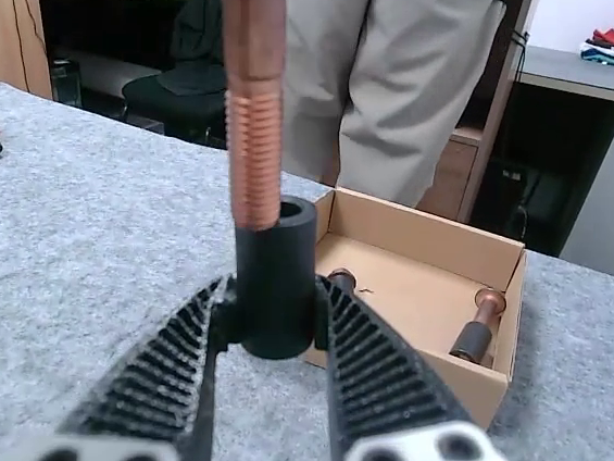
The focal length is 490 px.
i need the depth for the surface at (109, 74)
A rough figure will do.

about 2.24 meters

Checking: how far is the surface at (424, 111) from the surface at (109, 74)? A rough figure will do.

about 1.98 meters

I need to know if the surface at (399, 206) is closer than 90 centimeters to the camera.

yep

